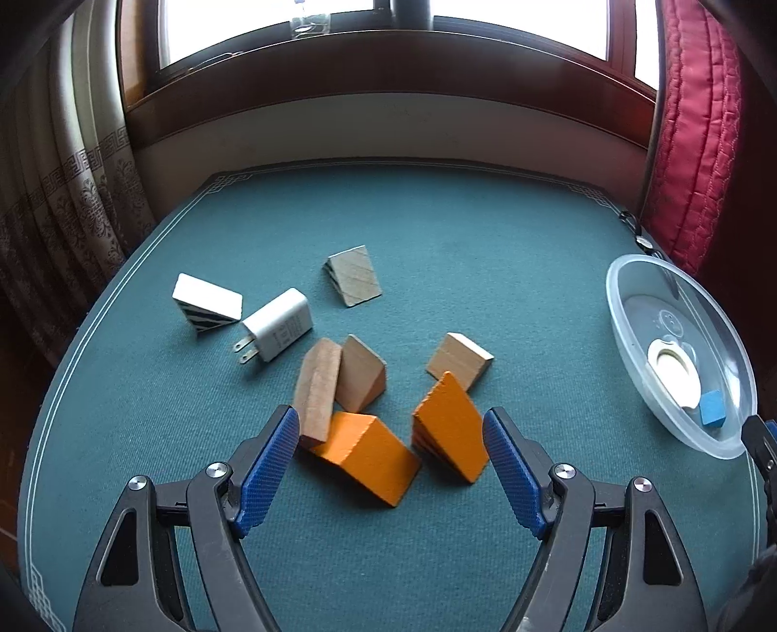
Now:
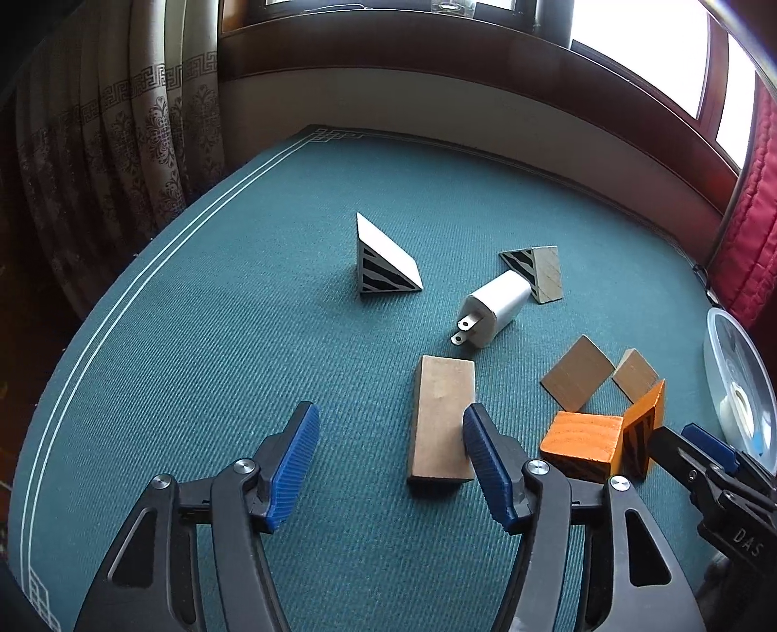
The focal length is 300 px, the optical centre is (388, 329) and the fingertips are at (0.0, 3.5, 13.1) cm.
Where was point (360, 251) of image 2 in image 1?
[178, 305]
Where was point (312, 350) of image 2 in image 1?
[159, 385]
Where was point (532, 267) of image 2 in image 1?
[334, 274]
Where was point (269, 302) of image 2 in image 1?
[145, 352]
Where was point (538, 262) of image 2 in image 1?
[338, 268]
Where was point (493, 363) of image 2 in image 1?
[280, 374]
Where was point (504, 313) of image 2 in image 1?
[268, 332]
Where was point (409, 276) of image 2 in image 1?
[222, 313]
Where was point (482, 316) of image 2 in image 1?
[253, 337]
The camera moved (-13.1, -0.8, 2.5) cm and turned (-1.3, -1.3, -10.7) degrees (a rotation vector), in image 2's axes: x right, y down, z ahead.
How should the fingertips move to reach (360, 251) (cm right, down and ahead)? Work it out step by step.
Match in image 1: (178, 305)
Lens distortion: too large to triangulate
Estimated depth: about 16.1 cm
Right of the camera = (x - centre x) * depth / focal length = (360 - 388) * 16.1 / 300 = -1.5 cm
Down from the camera = (y - centre y) * depth / focal length = (251 - 329) * 16.1 / 300 = -4.2 cm
From the fingertips = (right, down, depth) - fingertips = (-1.5, -4.2, 16.1) - (0.0, 3.5, 13.1) = (-1.5, -7.7, 3.0) cm
If I closed now, would that point be between the fingertips? no
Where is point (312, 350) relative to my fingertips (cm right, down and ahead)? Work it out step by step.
Match in image 1: (159, 385)
Lens distortion: too large to triangulate
Estimated depth: about 15.8 cm
Right of the camera = (x - centre x) * depth / focal length = (312 - 388) * 15.8 / 300 = -4.0 cm
Down from the camera = (y - centre y) * depth / focal length = (350 - 329) * 15.8 / 300 = 1.1 cm
From the fingertips = (right, down, depth) - fingertips = (-4.0, 1.1, 15.8) - (0.0, 3.5, 13.1) = (-4.0, -2.4, 2.7) cm
If I closed now, would that point be between the fingertips? no
